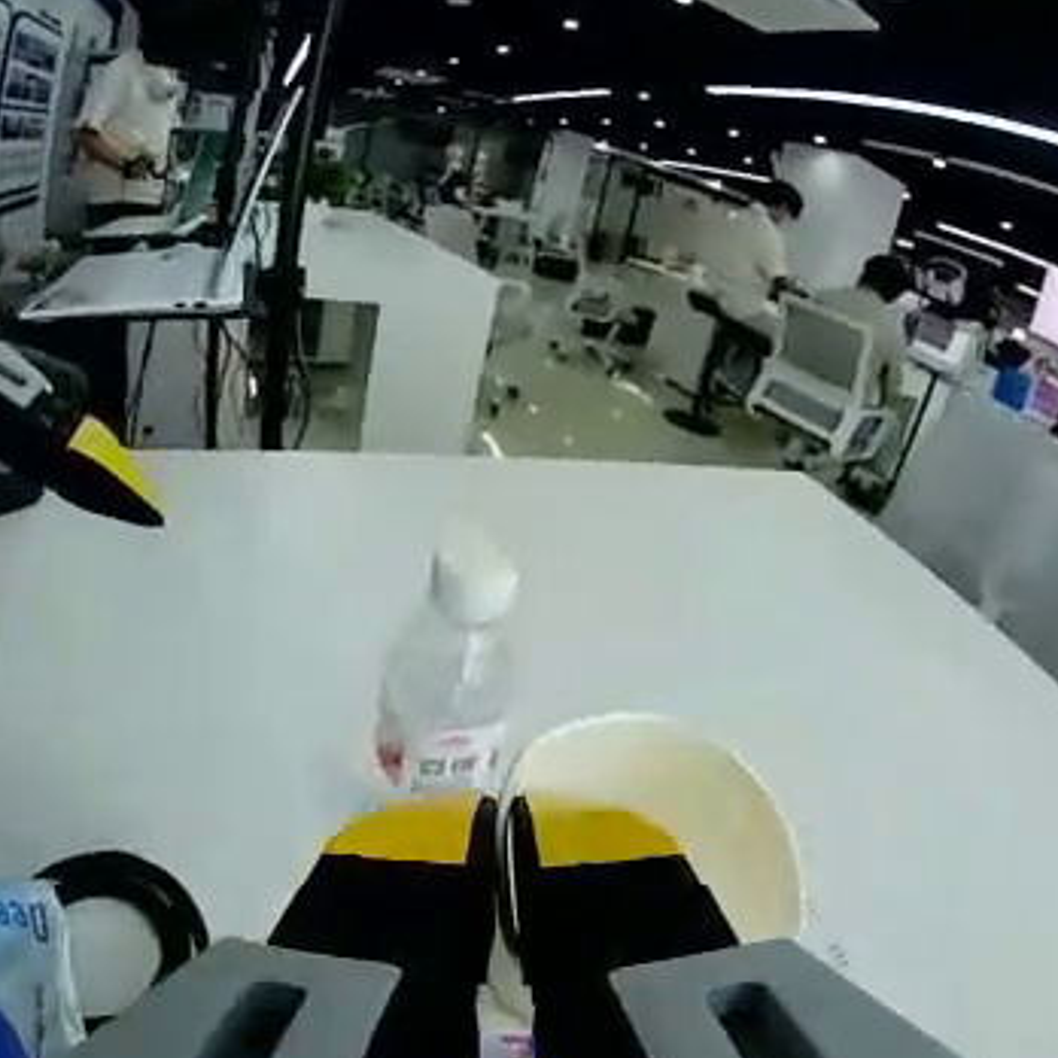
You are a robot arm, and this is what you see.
[request] If a tool must reach the white cap at x=472, y=585 from the side not facing the cream paper cup, is that left or right, from the camera's view?
[reply] left
[request] Sweeping across the image from its left edge, which of the white cap at x=472, y=585 or the cream paper cup would the gripper draw level with first?
[reply] the white cap
[request] If a depth cutoff kept only the closer of the bottle at x=445, y=679 and the cream paper cup, would the bottle at x=445, y=679 be cut out?
[reply] yes
[request] With depth measured from the camera, does `depth(the white cap at x=472, y=585) > depth(the cream paper cup)` hold?
[reply] yes
